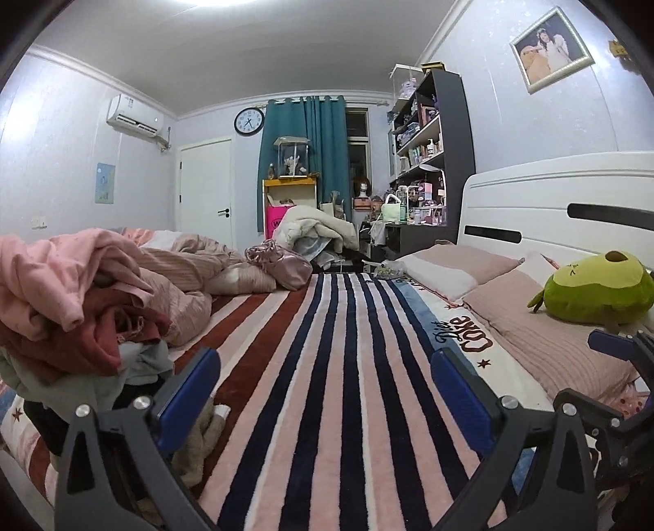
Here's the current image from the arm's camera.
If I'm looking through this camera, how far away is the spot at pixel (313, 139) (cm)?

Roughly 268.2 centimeters from the viewpoint.

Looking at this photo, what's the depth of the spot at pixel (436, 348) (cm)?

About 58.1 centimeters from the camera.

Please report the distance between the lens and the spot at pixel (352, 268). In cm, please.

Roughly 199.9 centimeters from the viewpoint.

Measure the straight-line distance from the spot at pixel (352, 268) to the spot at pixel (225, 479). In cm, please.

It comes to 183.7 centimeters.

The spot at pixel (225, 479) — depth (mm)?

Its depth is about 226 millimeters.

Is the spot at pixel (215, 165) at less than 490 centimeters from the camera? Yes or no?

Yes

